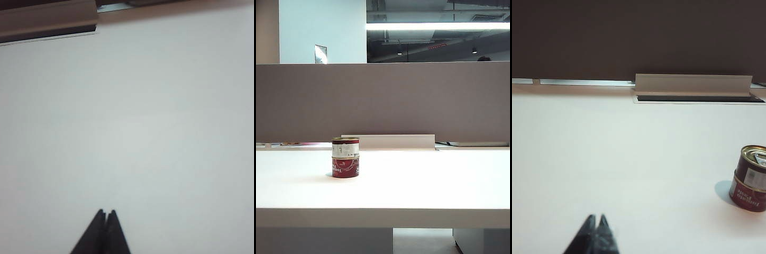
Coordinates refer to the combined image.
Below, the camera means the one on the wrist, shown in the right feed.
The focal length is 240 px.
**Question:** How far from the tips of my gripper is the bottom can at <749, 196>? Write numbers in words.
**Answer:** Thirty centimetres.

